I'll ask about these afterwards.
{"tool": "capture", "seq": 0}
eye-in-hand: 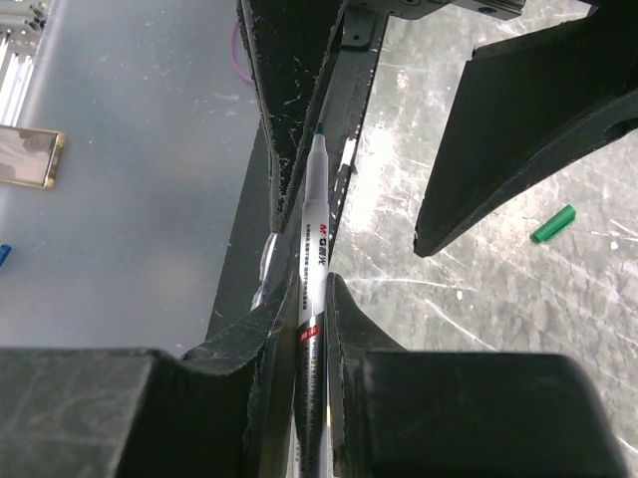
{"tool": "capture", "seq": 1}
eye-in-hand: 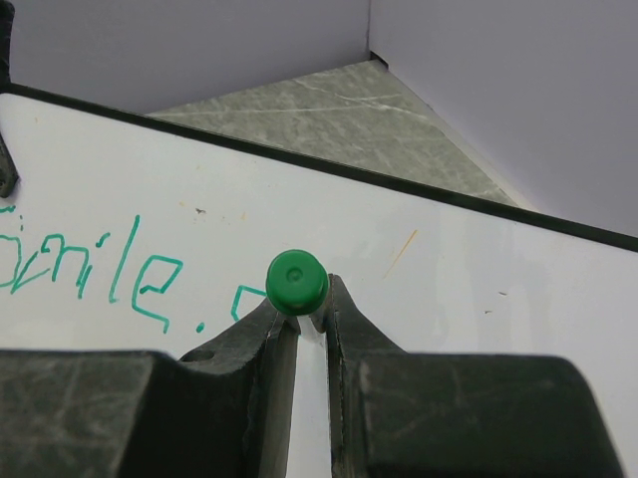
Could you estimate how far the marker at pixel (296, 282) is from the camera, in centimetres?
9.8 centimetres
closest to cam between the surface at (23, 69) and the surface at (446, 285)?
The surface at (446, 285)
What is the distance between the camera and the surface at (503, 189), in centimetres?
46.6 centimetres
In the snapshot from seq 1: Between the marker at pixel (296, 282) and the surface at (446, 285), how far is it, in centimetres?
9.5 centimetres
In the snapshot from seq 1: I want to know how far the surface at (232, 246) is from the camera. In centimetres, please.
19.0 centimetres
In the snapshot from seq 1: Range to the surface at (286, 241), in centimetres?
18.6 centimetres
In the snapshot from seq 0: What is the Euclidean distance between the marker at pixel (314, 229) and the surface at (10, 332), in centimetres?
56.8 centimetres
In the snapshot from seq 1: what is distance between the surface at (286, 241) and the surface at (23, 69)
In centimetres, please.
54.6 centimetres
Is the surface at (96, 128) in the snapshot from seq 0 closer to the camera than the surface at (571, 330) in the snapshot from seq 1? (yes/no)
No
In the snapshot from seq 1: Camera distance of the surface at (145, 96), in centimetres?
59.7 centimetres
